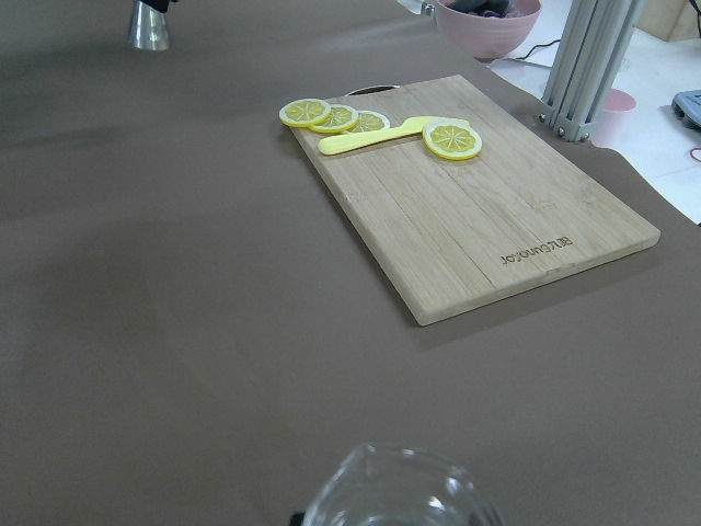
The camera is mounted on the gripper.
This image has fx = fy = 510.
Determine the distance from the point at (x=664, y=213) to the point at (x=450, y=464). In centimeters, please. 34.0 centimeters
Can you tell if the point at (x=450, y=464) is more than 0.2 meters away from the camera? yes
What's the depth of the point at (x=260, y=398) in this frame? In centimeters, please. 33.4 centimeters
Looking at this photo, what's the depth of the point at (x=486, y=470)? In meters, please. 0.305 meters
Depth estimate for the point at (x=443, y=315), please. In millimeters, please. 377 millimeters
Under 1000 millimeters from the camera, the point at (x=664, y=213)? yes
